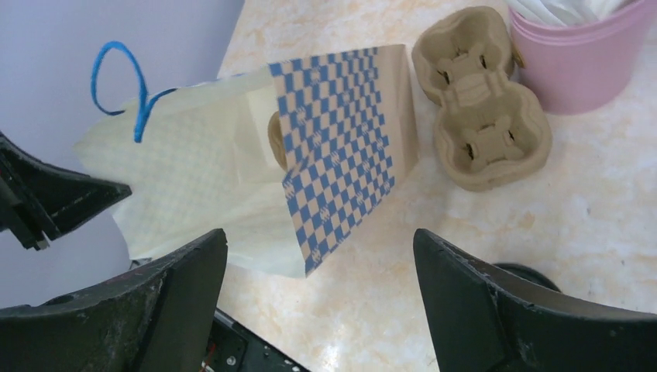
<question>quick check: the pink cup at (580, 58) left or right of the tool tip</question>
<answer>right</answer>
<question>quick check: the brown pulp holder at (491, 128) left or right of the tool tip</question>
<answer>right</answer>
